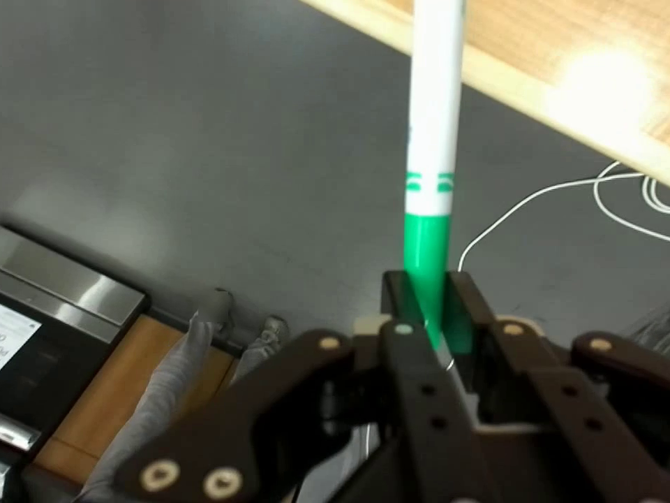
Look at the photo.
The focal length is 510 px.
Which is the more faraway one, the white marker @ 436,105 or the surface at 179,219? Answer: The surface at 179,219.
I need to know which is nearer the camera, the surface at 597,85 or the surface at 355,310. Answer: The surface at 597,85.
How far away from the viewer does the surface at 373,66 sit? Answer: 1.30 m.
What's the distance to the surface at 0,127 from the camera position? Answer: 1.83 m.
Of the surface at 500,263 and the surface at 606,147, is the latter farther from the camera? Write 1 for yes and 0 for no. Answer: 0
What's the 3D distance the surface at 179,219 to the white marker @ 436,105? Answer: 1.86 m.
